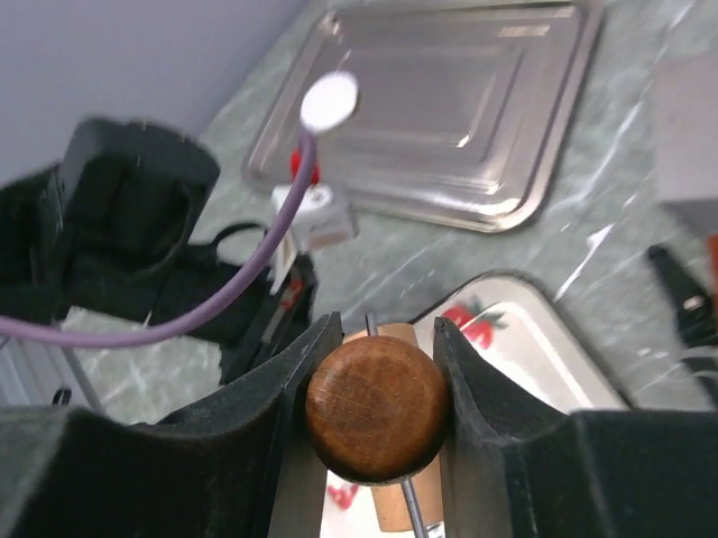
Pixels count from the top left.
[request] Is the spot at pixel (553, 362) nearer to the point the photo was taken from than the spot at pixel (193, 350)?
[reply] yep
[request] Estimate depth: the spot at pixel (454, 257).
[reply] I'd say 40.9 centimeters.
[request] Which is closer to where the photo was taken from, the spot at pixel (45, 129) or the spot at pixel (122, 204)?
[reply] Closer: the spot at pixel (122, 204)
